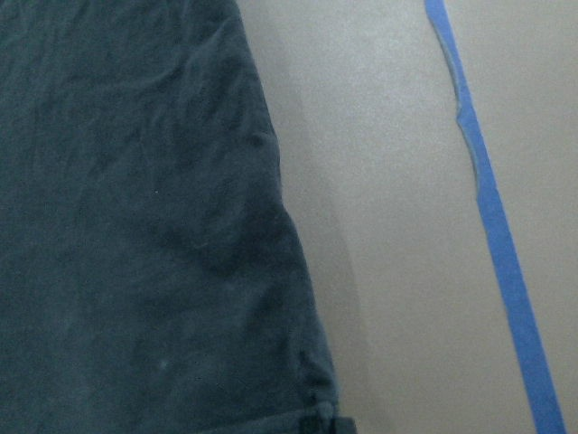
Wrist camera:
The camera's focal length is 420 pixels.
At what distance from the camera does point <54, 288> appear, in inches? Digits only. 7.9
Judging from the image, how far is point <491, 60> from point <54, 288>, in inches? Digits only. 9.4
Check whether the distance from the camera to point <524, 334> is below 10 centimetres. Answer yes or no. no
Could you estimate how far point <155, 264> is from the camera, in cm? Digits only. 19.3
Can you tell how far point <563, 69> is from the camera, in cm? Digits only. 19.5
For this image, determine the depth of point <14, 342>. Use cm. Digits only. 19.5
